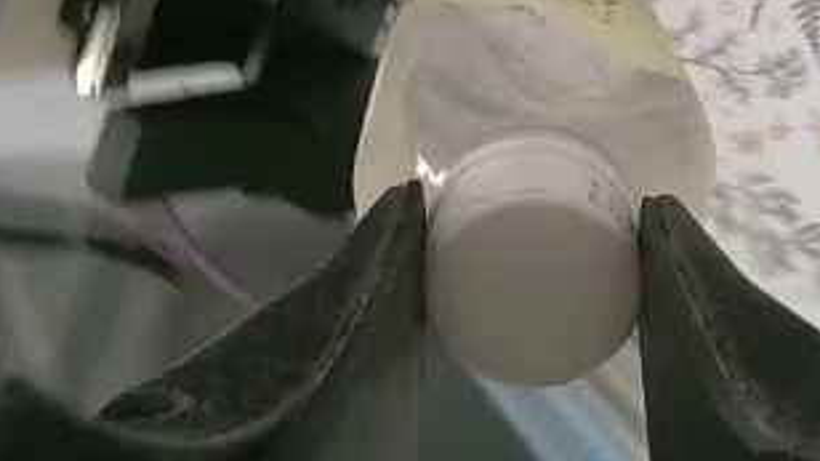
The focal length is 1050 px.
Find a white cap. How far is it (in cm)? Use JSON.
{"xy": [536, 211], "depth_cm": 13.2}
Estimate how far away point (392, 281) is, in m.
0.11
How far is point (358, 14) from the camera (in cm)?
27.1
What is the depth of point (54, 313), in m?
1.02
